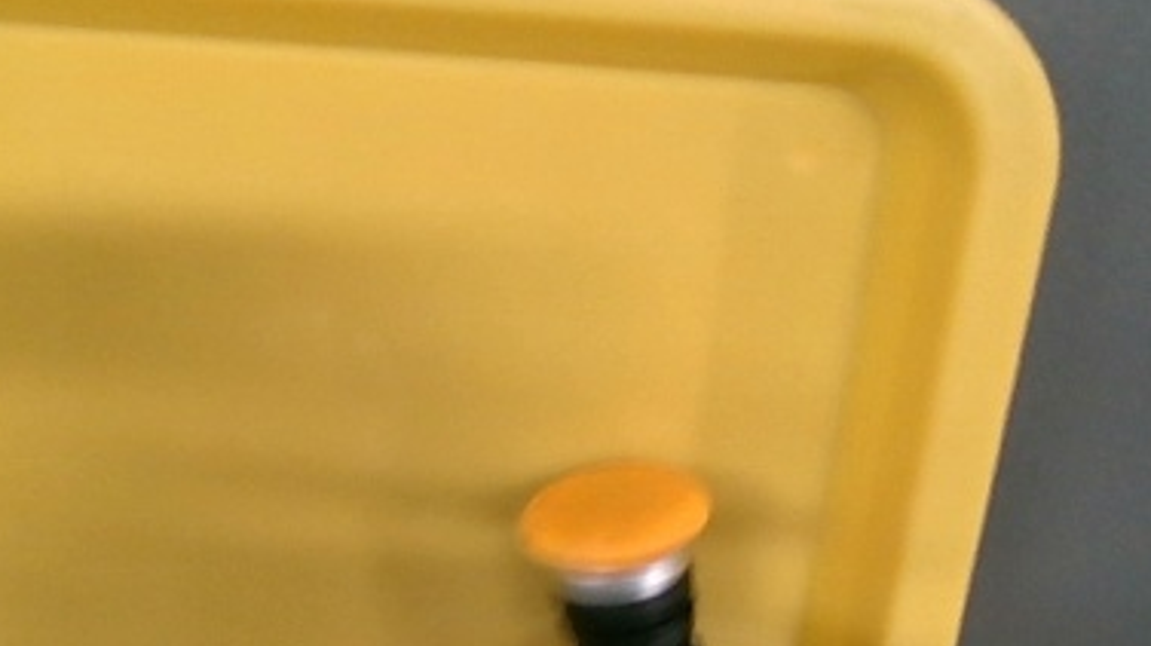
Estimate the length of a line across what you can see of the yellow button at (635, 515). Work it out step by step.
Real size ≈ 3.8 cm
Opposite edges: (521, 515), (708, 515)
Size in pixels = 708 - 521 = 187 px
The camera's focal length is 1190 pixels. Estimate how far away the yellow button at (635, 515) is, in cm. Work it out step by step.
Distance from the camera = focal length * real size / size in pixels = 1190 * 3.8 / 187 = 24.2 cm
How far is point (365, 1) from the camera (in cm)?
21.5
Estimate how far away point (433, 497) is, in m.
0.267
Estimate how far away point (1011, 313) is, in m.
0.222
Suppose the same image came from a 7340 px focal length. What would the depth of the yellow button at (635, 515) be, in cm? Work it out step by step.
Distance from the camera = focal length * real size / size in pixels = 7340 * 3.8 / 187 = 149.2 cm
